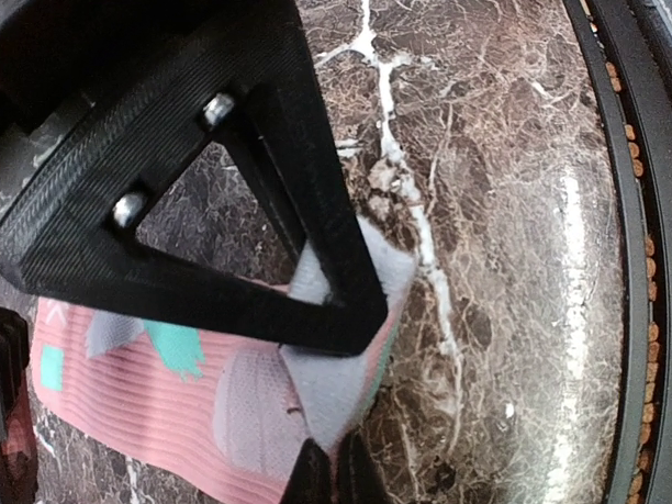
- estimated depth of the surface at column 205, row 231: 180 millimetres
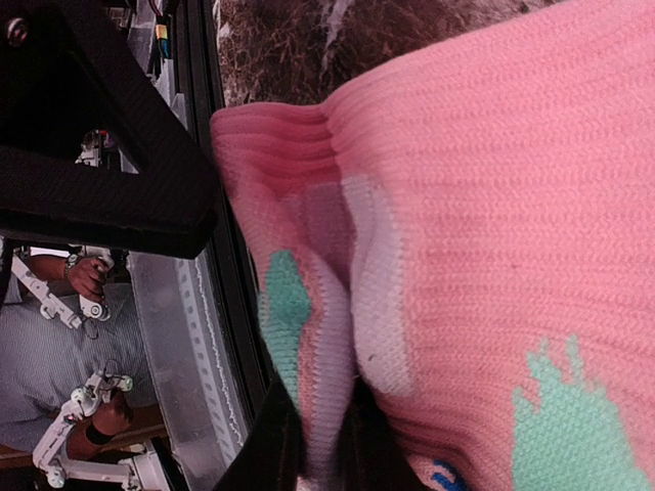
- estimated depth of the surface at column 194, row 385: 256 millimetres
